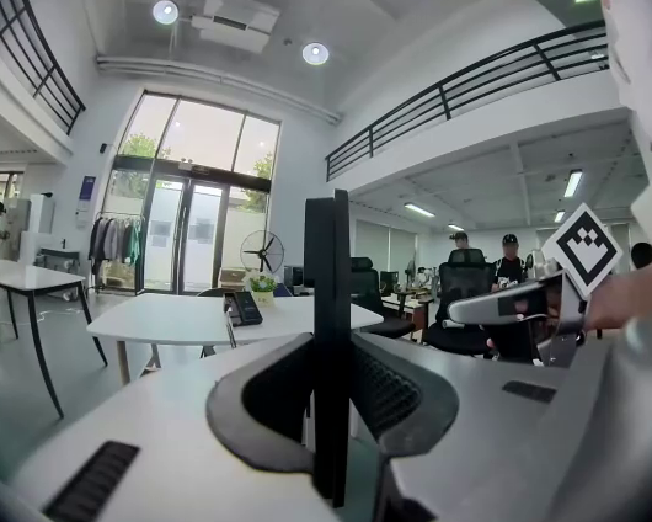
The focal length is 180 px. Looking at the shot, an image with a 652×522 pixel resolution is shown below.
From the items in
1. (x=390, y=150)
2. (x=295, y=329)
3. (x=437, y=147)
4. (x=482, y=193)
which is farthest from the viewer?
(x=482, y=193)

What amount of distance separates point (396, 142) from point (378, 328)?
3007mm

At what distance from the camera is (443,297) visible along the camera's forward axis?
150.2cm

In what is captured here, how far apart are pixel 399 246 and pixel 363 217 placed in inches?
69.88

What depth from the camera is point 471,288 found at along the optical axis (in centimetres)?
139.6

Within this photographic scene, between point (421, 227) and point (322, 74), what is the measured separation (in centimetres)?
558.7

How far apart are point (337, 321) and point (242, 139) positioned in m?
4.899

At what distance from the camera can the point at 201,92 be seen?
2713 mm

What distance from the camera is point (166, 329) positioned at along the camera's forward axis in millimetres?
496

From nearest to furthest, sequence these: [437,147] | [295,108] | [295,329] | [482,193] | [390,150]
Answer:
[295,329] → [437,147] → [390,150] → [482,193] → [295,108]

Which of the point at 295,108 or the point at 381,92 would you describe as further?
the point at 295,108

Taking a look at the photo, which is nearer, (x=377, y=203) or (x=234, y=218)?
(x=234, y=218)

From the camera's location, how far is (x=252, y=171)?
377.5cm

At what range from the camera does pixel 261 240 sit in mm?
3831

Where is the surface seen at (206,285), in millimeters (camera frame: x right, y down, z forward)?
(-2435, 530, 3424)

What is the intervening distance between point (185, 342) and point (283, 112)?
5.182m

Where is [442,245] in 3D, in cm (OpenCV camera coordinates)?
(394.5, -45.9, 567.5)

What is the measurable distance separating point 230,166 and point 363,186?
2.903m

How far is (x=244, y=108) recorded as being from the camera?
3.448 meters

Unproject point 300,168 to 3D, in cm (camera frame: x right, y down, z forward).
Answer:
(-60.9, -220.7, 405.9)

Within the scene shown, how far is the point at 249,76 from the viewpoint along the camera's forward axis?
9.461 feet

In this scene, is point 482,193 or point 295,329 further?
point 482,193

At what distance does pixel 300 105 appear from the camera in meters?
3.613
